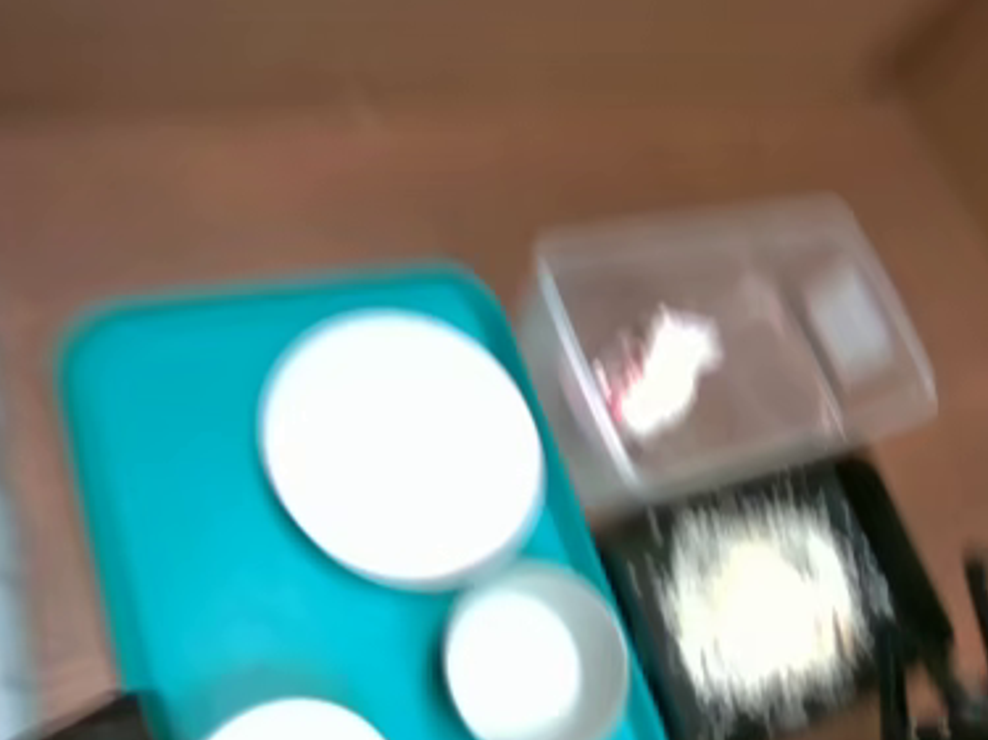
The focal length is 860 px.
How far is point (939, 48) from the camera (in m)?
0.970
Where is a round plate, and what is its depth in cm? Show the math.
Location: (396, 422)
Edge pixels: (333, 319), (468, 575)
Span in the image = sqrt((468 - 333)^2 + (575 - 319)^2) = 289 px
Actual span: about 19.4 cm
Distance from the camera = focal length * actual span / span in the image = 860 * 19.4 / 289 = 57.7 cm
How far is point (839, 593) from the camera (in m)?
0.690
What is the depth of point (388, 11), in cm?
62.1
